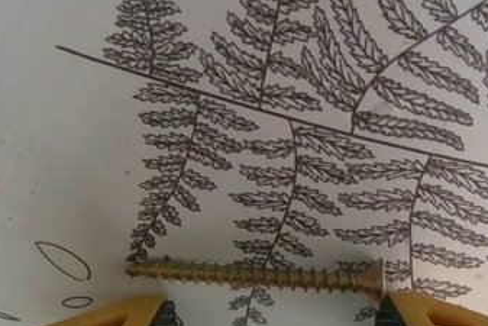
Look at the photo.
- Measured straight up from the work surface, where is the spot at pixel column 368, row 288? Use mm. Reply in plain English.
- Its height is 0 mm.
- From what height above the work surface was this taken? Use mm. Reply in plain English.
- The camera is at 72 mm.
